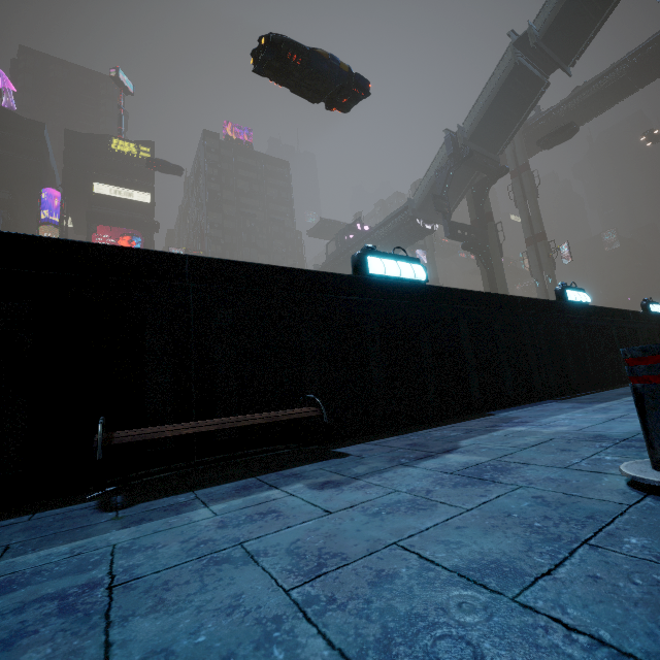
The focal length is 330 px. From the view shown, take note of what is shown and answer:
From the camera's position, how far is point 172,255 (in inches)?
125

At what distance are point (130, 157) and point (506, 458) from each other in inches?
2680

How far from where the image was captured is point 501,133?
28.9 metres

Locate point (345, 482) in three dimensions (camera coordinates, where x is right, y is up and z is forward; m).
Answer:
(0.10, -0.92, 1.99)

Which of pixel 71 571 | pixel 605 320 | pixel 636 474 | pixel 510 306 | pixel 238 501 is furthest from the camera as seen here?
pixel 605 320

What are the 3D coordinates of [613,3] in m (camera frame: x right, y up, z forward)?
(19.90, 22.95, 23.20)

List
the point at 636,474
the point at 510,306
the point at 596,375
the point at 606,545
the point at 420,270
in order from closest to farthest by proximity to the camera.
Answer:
1. the point at 606,545
2. the point at 636,474
3. the point at 420,270
4. the point at 510,306
5. the point at 596,375

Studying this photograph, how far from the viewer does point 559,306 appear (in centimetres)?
728

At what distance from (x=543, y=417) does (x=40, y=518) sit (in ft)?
15.1

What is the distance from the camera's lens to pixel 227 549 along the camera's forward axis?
4.09ft

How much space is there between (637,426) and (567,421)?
658 millimetres

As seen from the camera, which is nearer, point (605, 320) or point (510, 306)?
point (510, 306)

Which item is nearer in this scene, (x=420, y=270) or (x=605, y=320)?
(x=420, y=270)

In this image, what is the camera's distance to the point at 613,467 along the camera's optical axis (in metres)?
1.75

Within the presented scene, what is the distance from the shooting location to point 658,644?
64cm

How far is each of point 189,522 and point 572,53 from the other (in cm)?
3712

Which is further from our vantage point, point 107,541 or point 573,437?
point 573,437

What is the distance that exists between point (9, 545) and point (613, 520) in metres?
2.52

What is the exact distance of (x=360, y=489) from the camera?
182 centimetres

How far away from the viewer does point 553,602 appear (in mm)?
784

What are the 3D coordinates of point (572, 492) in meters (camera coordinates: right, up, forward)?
(1.08, -0.72, 1.46)

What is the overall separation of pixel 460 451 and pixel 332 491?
119cm

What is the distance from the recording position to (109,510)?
74.5 inches
